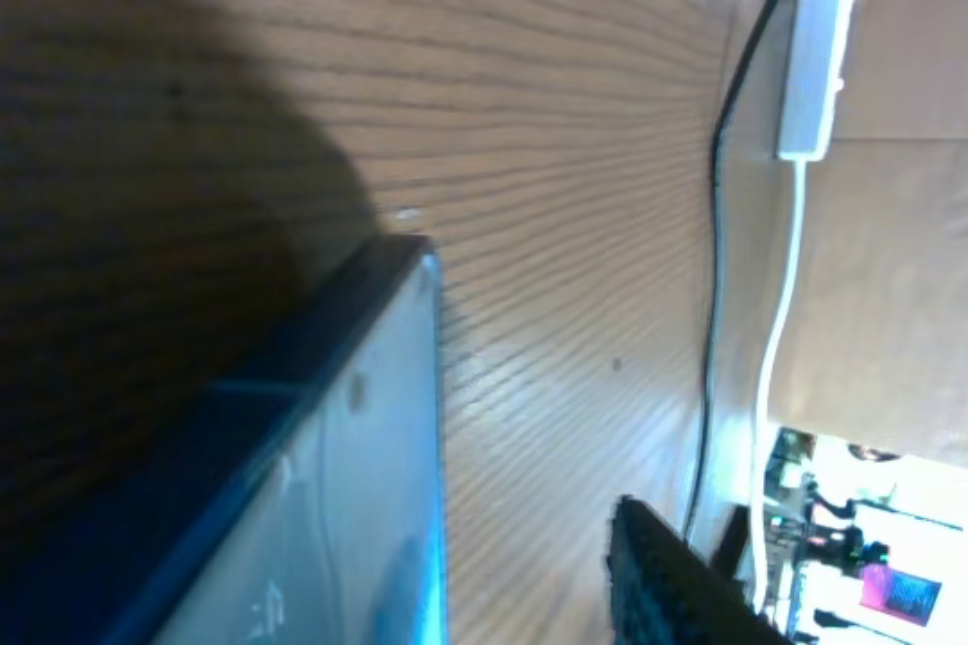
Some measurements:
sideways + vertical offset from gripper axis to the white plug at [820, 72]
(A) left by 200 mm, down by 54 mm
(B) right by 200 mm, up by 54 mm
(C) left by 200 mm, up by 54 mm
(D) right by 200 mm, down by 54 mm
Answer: (B)
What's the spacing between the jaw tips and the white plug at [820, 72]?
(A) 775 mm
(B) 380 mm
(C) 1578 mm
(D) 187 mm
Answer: (B)
